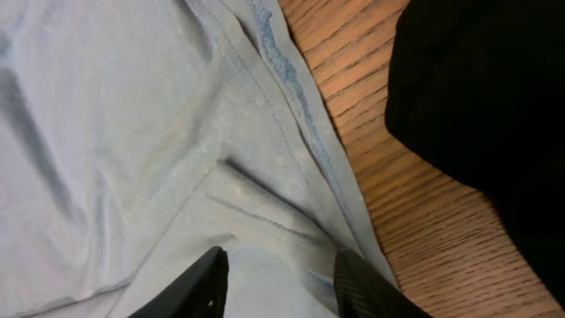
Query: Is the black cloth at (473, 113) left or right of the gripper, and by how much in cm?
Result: right by 7.8 centimetres
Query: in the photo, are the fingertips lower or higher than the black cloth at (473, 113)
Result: lower
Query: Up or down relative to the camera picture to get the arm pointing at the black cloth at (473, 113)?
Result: up
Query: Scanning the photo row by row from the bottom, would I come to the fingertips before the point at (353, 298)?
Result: no
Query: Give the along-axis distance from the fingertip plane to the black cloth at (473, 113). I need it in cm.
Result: 4.0 centimetres
